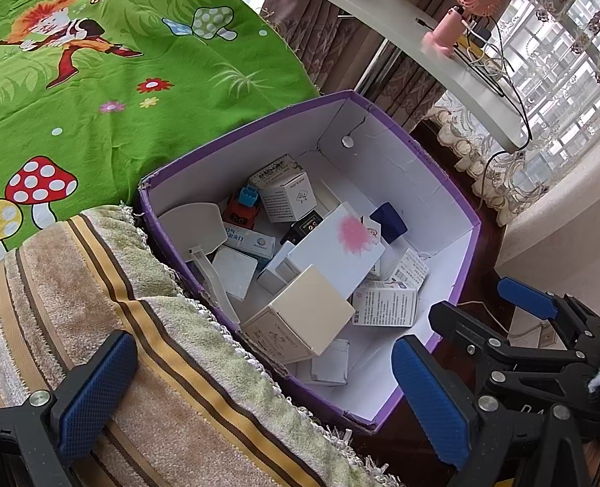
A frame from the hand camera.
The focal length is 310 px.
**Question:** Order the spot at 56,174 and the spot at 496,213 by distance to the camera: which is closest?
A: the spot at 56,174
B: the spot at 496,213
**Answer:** A

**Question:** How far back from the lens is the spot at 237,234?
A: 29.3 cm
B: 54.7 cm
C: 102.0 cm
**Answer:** A

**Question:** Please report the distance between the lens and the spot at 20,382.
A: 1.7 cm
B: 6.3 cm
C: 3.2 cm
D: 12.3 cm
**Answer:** B

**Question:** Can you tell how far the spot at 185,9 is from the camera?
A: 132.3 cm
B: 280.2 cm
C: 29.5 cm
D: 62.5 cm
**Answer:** C

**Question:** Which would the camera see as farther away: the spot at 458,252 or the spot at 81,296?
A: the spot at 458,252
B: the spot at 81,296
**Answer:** A

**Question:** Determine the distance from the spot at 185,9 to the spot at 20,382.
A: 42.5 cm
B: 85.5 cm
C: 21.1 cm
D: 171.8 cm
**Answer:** A

